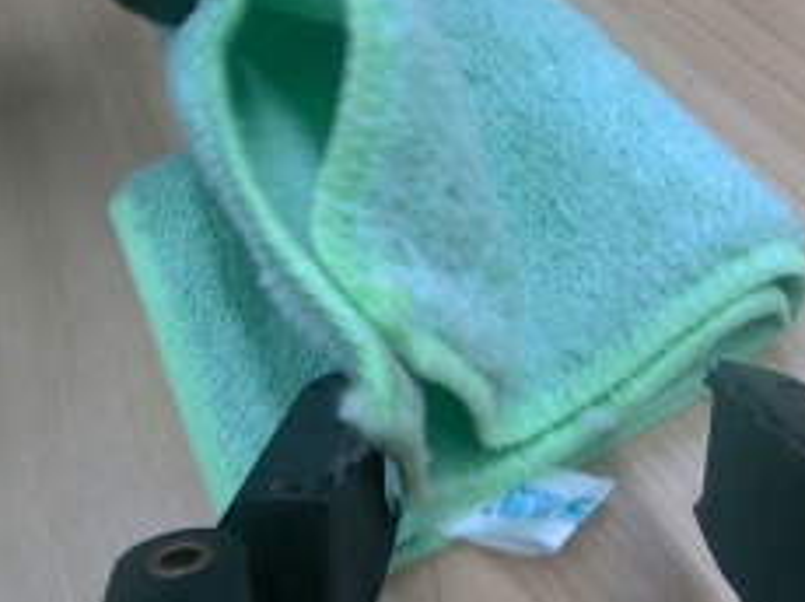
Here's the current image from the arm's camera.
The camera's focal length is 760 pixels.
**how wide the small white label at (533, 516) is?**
roughly 13 millimeters

